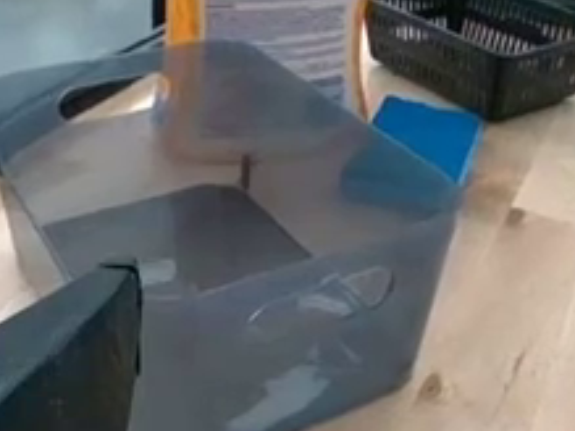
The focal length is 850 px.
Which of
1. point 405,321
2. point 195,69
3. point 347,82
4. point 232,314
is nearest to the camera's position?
point 232,314

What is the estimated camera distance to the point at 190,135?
0.45 m

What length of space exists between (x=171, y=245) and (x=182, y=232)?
0.01 m

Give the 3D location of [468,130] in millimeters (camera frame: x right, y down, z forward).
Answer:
(111, -53, 517)

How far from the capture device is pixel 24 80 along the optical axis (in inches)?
15.66

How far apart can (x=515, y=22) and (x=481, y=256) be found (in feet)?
0.91

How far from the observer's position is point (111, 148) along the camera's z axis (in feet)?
1.41

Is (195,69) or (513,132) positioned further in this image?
(513,132)

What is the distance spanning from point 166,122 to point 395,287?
0.19 m

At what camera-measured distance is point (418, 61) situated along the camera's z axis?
1.912 feet

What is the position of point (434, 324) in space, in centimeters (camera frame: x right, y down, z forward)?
(6.5, 4.7, 37.8)

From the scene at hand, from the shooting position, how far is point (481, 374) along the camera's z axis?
351 millimetres

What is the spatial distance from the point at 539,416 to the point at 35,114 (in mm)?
257

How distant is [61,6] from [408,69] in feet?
9.74

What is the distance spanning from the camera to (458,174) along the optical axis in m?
0.48

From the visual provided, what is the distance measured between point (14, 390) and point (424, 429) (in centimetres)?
27.1

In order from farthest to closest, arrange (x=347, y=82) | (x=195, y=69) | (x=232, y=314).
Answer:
(x=347, y=82) → (x=195, y=69) → (x=232, y=314)

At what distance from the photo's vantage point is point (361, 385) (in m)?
0.33

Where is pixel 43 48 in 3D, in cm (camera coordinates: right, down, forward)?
(-85.0, -58.4, 294.5)

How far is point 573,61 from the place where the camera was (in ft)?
1.83

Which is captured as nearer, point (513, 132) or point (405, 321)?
point (405, 321)

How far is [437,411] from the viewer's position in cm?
33.3
